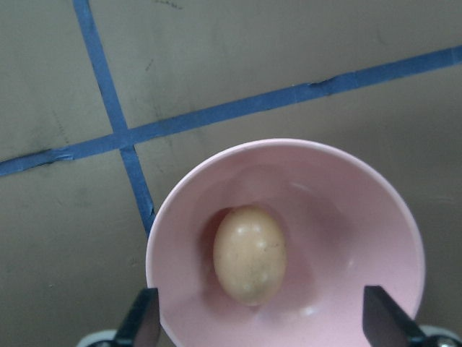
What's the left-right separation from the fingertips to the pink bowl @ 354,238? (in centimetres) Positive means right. 5.8
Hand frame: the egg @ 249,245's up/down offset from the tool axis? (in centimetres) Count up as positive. 1.6
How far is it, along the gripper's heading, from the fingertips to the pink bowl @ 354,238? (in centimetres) 3.4
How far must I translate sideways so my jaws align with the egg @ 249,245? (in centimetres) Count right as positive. -0.3
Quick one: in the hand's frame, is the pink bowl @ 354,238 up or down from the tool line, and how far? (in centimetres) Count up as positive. 1.7
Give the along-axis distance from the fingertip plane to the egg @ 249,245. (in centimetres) 2.6
